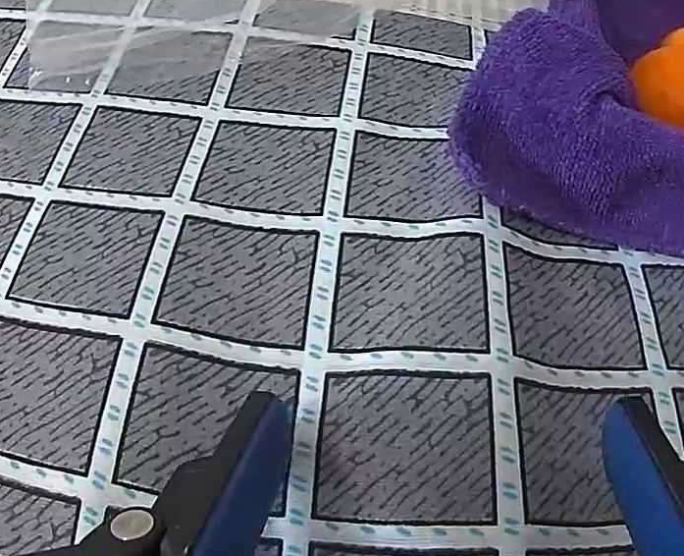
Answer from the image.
Quick check: how far is the spot at pixel (566,170) from the spot at pixel (427,68)? Measure in mm. Answer in a sentence.
Taking depth into account, the spot at pixel (566,170) and the spot at pixel (427,68) are 71 millimeters apart.
What is the depth value of the spot at pixel (307,376)? Measure in mm. Answer in a sentence.
The camera sees the spot at pixel (307,376) at a depth of 131 millimeters.
Determine the distance from the spot at pixel (253,284) to the spot at pixel (180,272). Measure in mm. Answer in a sentence.
A string stretched from the spot at pixel (253,284) to the spot at pixel (180,272) would measure 19 millimeters.
How far is the spot at pixel (218,335) to the spot at pixel (662,394)? Measure in mm. Answer in a sentence.
The direct distance between the spot at pixel (218,335) and the spot at pixel (662,394) works out to 107 millimeters.
Of the spot at pixel (218,335) and the spot at pixel (427,68), which has the smaller depth? Answer in a sentence.
Measured from the camera, the closer of the spot at pixel (218,335) and the spot at pixel (427,68) is the spot at pixel (218,335).
Estimate how far from the lens the spot at pixel (662,394) is. Measure in mm. Answer in a sentence.
The spot at pixel (662,394) lies at roughly 130 millimeters from the camera.
From the camera, how far is the spot at pixel (566,170)? Measure in mm. Answer in a sentence.
The distance between the lens and the spot at pixel (566,170) is 149 millimeters.
How far back from the lens is the spot at pixel (253,284)? Measure in mm. Answer in a sentence.
Measured from the camera, the spot at pixel (253,284) is 146 millimeters away.
